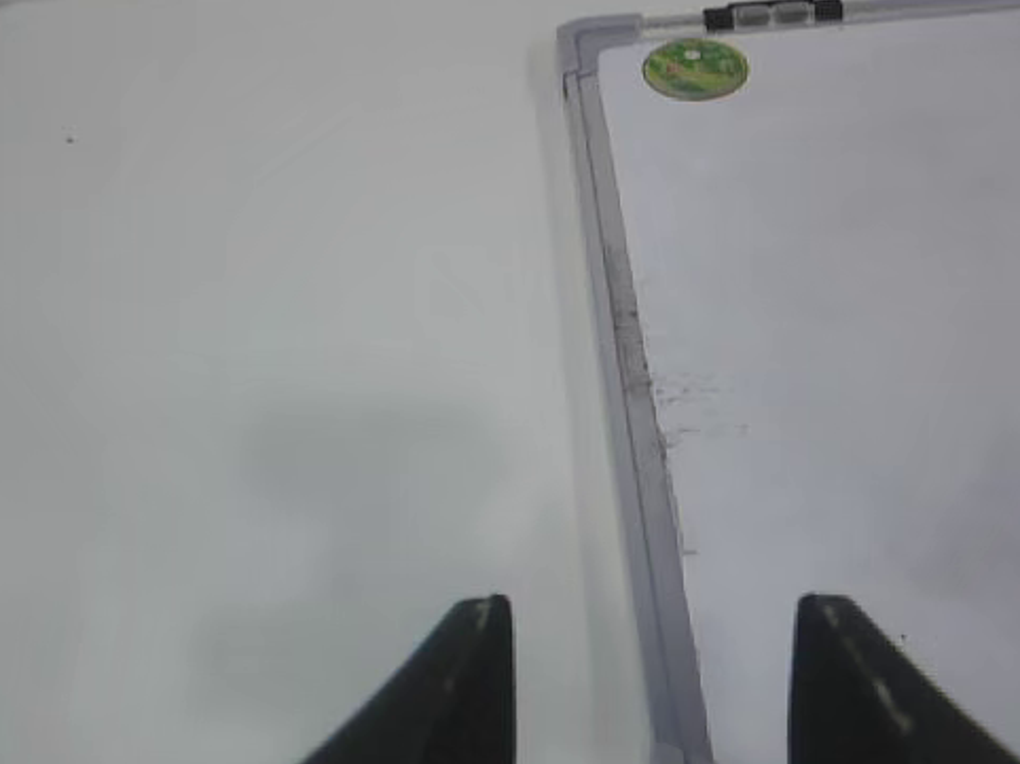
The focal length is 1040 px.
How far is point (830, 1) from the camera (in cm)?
57.2
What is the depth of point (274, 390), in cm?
41.7
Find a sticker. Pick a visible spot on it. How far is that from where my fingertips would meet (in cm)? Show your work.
Where the fingertips would meet: pixel (656, 705), depth ≈ 12.0 cm
Sticker: pixel (686, 70), depth ≈ 54.2 cm
Forward = object depth - fingertip depth = 54.2 - 12.0 = 42.2 cm
Right of the fingertips ≈ 2.5 cm
Down from the fingertips ≈ -20.5 cm
Straight-line distance = √(forward² + right² + down²) = √(42.2² + 2.5² + (-20.5)²) = 47.0 cm
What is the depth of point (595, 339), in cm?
43.1
